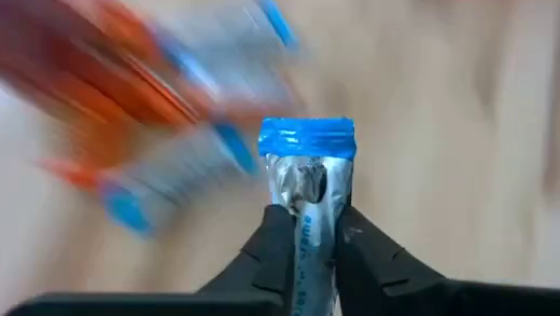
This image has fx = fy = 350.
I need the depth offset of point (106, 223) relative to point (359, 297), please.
151 mm

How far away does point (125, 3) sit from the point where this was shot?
277 mm

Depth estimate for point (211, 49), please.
250 mm

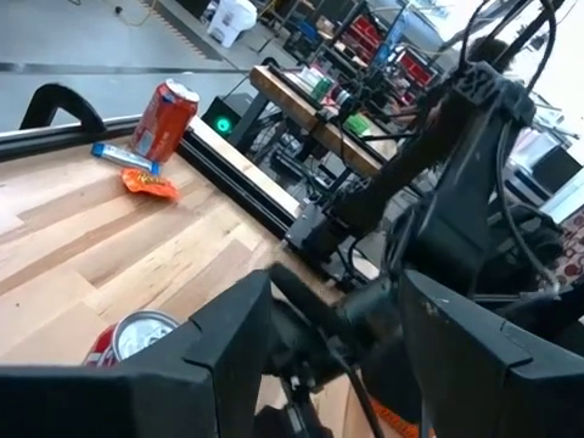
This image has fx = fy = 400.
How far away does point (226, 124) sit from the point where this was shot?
2192 mm

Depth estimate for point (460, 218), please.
330 mm

